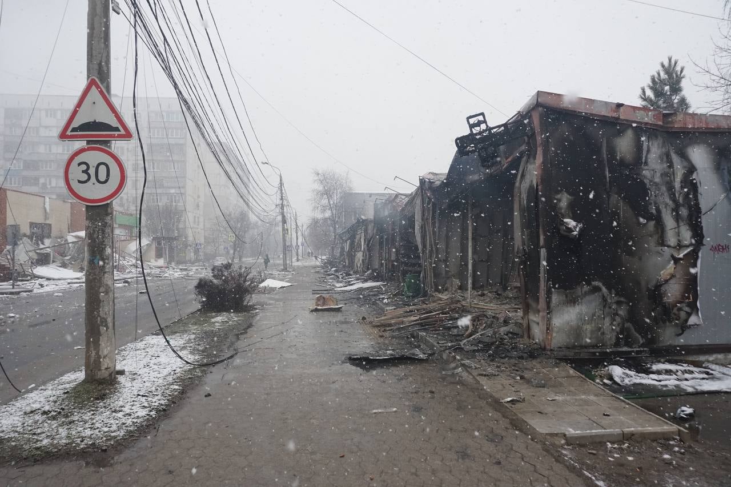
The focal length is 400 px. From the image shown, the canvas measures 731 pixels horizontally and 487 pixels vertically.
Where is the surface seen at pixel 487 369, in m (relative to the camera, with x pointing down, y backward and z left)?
(1.80, -5.72, -1.76)

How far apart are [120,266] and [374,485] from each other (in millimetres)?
33188

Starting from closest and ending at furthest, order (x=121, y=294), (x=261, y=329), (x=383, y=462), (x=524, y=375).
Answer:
(x=383, y=462) → (x=524, y=375) → (x=261, y=329) → (x=121, y=294)

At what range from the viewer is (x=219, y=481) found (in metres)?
2.92

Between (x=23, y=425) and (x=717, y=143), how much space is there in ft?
32.3

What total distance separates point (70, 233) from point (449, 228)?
115 ft

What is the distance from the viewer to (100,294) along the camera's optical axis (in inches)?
187

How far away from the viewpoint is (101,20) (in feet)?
16.0

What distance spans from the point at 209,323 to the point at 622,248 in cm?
870

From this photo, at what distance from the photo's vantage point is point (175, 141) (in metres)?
74.9

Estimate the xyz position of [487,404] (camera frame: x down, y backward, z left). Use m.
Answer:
(1.84, -4.57, -1.40)

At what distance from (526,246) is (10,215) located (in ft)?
112

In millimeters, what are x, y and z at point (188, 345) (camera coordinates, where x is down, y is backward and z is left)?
(1858, -7289, 3241)

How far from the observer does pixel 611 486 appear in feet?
9.64

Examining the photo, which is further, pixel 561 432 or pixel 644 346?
pixel 644 346

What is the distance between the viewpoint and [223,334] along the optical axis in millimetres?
8414

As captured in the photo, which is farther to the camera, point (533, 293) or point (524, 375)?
point (533, 293)

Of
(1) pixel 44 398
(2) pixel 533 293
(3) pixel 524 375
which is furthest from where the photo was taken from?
(2) pixel 533 293

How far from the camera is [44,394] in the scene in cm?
448

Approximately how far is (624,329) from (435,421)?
3.94 m

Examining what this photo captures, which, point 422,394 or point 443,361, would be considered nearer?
point 422,394

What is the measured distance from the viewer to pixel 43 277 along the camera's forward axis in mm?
23453

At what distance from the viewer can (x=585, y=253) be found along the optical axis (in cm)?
611
